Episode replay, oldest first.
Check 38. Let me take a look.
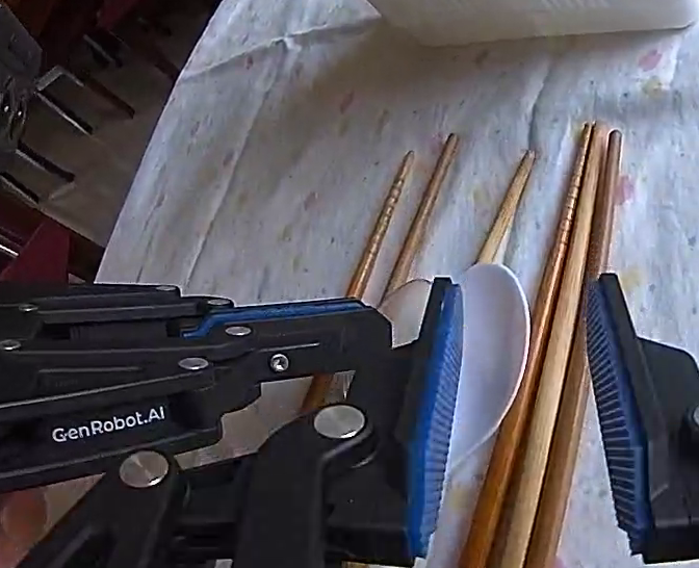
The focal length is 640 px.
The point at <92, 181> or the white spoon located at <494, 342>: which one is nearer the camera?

The white spoon located at <494, 342>.

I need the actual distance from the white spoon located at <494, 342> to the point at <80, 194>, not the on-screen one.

Approximately 268.2 centimetres.

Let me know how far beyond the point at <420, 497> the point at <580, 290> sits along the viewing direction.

Approximately 10.6 centimetres.

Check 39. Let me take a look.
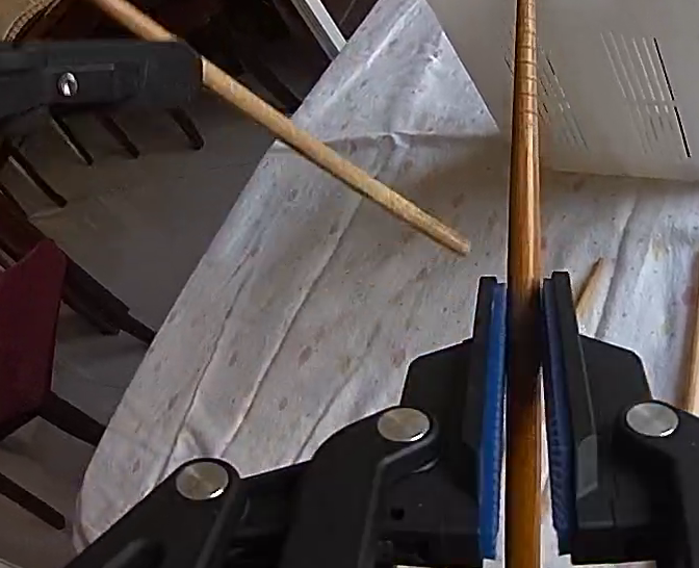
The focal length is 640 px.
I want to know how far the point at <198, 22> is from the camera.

Approximately 181.2 centimetres.

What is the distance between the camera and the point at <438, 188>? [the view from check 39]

Approximately 37.4 centimetres.

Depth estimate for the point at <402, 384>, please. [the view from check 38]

Approximately 9.2 centimetres.

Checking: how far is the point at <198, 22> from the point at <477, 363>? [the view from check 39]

Approximately 194.8 centimetres.

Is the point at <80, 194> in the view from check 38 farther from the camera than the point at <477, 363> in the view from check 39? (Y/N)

Y.

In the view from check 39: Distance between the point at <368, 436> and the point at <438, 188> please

Approximately 30.3 centimetres.

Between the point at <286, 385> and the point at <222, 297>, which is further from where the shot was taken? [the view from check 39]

The point at <222, 297>.

